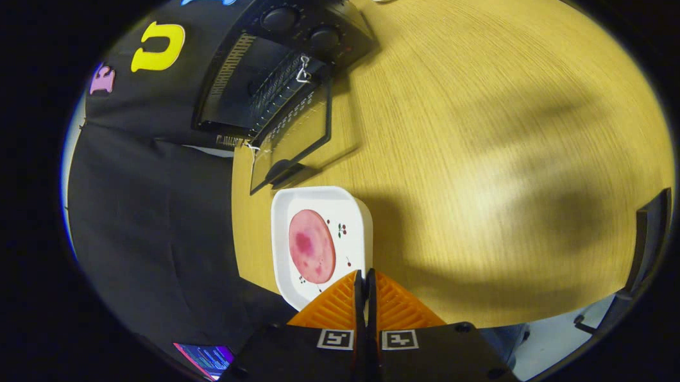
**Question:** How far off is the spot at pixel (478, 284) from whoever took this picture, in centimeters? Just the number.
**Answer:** 12.6

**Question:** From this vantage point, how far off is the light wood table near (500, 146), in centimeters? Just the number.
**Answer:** 12.2

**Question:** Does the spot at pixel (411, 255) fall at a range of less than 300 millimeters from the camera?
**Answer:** Yes.

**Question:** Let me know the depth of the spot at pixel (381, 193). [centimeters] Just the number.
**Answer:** 20.5

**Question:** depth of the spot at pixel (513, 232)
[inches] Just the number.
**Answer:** 4.3

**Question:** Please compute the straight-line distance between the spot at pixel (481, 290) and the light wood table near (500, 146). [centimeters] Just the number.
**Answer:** 13.9

